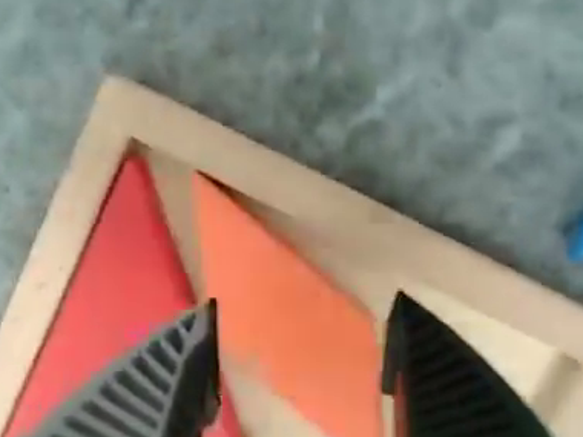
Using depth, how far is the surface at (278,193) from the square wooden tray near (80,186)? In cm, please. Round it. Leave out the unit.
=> 4
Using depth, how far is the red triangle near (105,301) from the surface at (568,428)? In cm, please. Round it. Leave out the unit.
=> 10
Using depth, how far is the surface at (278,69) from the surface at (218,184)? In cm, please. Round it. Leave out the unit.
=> 3
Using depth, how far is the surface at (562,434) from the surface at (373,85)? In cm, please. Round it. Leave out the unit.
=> 8
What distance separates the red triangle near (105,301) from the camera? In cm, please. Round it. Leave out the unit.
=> 15
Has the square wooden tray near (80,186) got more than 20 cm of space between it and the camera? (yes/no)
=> no
